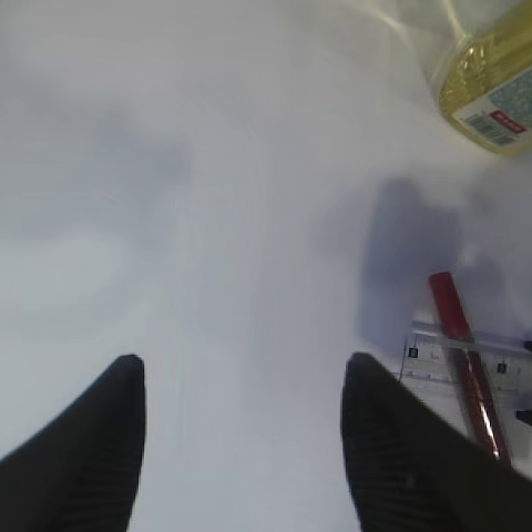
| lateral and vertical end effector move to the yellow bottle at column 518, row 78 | Right: 5 inches / up: 2 inches |
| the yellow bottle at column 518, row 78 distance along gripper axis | 6 inches |
